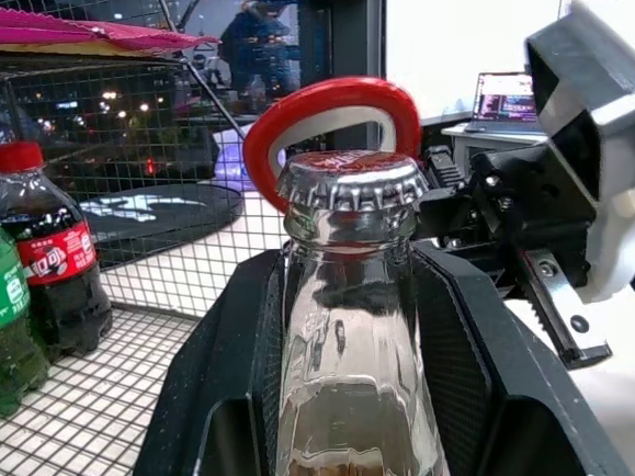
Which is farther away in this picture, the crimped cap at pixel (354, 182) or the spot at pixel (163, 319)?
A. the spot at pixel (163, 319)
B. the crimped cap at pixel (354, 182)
A.
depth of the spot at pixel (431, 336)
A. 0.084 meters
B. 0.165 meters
A.
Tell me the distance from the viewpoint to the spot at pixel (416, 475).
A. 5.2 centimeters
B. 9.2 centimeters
B.
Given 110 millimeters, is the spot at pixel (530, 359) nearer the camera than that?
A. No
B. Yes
B.
